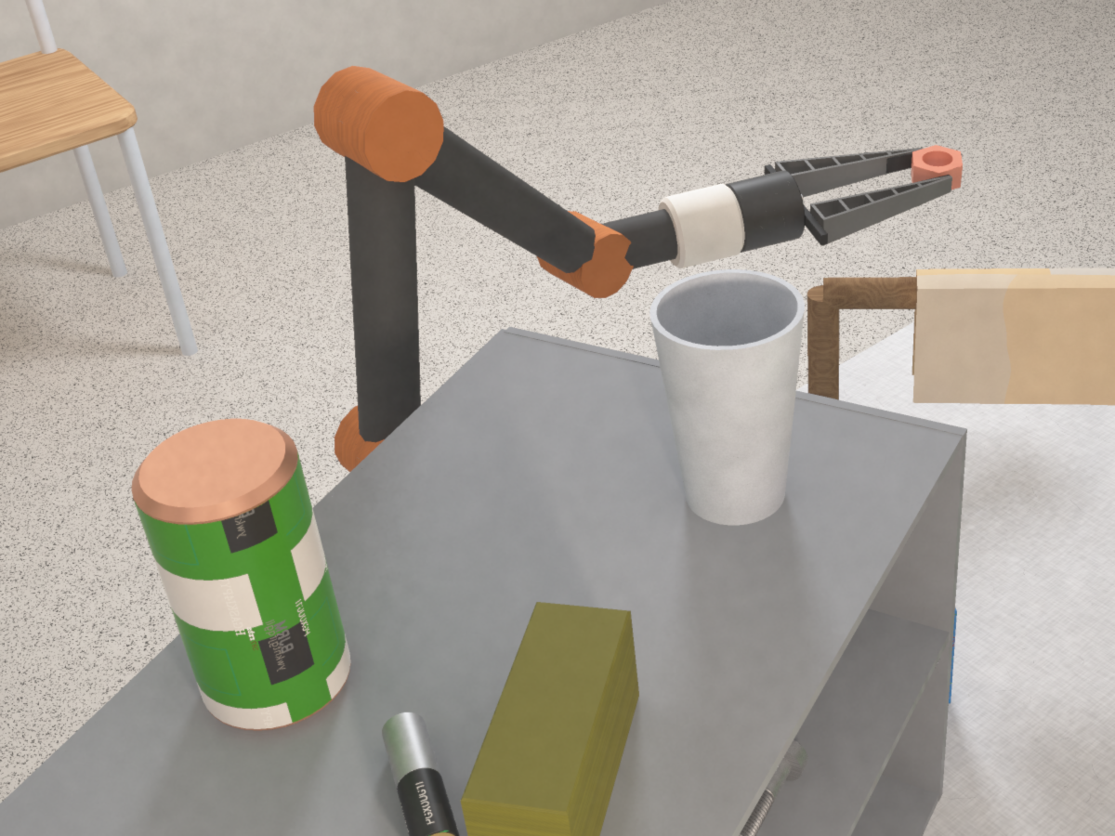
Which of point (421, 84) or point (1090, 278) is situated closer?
point (1090, 278)

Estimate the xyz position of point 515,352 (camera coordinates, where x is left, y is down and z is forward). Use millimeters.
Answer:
(24, -38, 851)

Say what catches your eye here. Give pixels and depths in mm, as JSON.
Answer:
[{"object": "nut", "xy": [937, 164], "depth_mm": 1216}, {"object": "battery", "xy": [417, 777], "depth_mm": 572}]

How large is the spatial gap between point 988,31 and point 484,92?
1.19 metres

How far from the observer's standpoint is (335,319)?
266.7 cm

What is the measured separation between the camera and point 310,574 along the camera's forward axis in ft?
1.96

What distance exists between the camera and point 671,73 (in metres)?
3.43

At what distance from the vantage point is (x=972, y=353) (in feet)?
3.20

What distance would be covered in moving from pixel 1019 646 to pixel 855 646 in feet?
0.77

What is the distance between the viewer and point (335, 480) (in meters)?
2.26

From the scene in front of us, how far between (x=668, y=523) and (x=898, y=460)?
0.12m

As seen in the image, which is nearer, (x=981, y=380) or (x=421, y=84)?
(x=981, y=380)

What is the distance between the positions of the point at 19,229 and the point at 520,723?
9.336 ft

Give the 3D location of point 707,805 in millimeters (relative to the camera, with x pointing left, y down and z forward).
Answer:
(-58, 150, 569)

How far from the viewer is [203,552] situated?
1.852ft

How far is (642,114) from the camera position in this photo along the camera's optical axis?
3.26 m

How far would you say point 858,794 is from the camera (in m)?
0.73

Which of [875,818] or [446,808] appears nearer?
[446,808]
